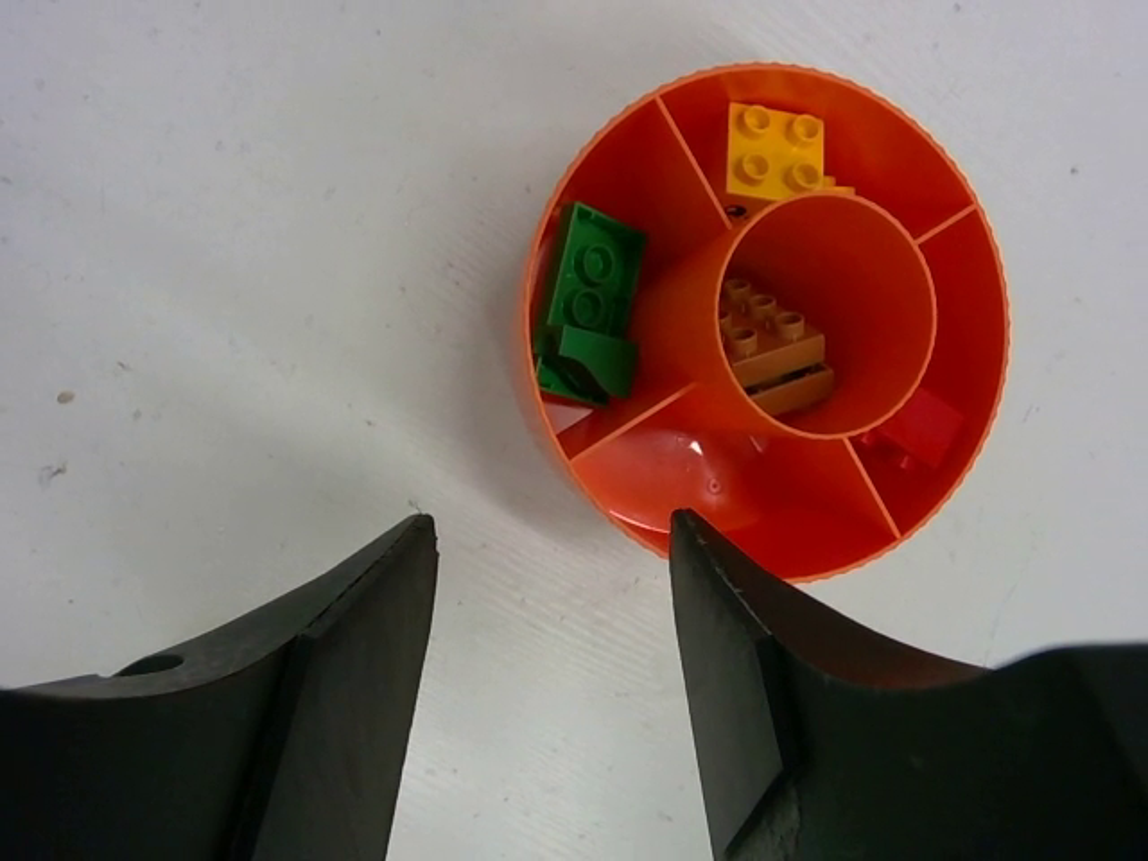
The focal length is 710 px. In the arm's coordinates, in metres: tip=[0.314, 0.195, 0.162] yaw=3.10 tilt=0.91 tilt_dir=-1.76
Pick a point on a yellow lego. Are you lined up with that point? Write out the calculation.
Yellow lego: pixel (775, 153)
Where the gripper would land if lowered vertically: (501, 492)
Error right in the picture ≈ 0.078 m
Error up in the picture ≈ 0.106 m
Picture right, in the arm's axes = (cos(yaw), sin(yaw)) = (cos(3.10), sin(3.10)) = (-0.999, 0.042)
Picture up, in the arm's axes = (-sin(yaw), cos(yaw)) = (-0.042, -0.999)
Move = error right · picture right + error up · picture up = 0.078 · (-0.999, 0.042) + 0.106 · (-0.042, -0.999) = (-0.082, -0.103) m
Target = tip + move = (0.314, 0.195) + (-0.082, -0.103) = (0.232, 0.092) m
Distance to move = √((-0.082)² + (-0.103)²) = 0.132 m
Lined up (within 0.02 m)? 0.132 ≥ 0.02, so no
